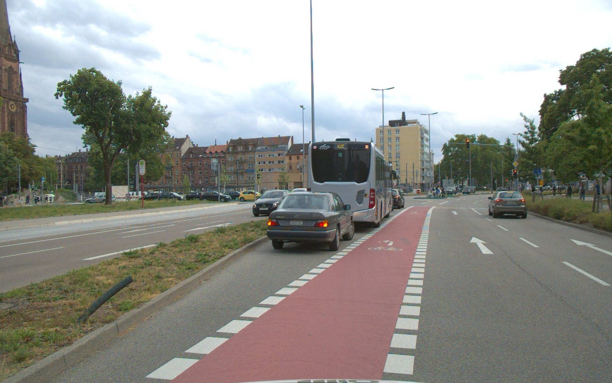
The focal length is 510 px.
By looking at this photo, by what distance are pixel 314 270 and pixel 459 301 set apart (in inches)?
130

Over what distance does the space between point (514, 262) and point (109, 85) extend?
3797 centimetres

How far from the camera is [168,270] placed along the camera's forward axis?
9.19 meters

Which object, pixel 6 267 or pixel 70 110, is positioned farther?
pixel 70 110

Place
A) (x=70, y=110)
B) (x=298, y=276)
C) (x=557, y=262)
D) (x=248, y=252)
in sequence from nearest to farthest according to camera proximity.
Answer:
(x=298, y=276) < (x=557, y=262) < (x=248, y=252) < (x=70, y=110)

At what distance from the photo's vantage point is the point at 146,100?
4393 centimetres

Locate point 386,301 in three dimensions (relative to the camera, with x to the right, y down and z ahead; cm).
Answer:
(103, 148, 707)

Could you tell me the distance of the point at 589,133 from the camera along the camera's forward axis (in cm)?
2103

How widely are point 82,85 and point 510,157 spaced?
4298 cm

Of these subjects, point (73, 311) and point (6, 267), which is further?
point (6, 267)

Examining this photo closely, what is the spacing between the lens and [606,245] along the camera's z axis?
47.6 feet

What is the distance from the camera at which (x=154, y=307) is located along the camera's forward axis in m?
6.26

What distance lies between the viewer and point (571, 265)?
10.6 metres

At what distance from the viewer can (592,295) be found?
7.67 m

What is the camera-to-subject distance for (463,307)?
681cm

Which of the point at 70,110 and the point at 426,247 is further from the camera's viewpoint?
the point at 70,110

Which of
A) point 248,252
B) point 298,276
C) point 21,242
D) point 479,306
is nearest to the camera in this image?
point 479,306

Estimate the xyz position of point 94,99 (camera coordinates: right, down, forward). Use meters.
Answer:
(-17.89, -6.98, 42.43)

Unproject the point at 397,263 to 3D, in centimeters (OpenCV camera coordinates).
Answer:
(182, 150, 1085)

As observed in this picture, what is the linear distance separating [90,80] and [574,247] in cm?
3888

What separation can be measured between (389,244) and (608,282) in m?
6.64

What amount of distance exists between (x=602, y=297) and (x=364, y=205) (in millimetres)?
11190

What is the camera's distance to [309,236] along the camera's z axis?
1214 centimetres
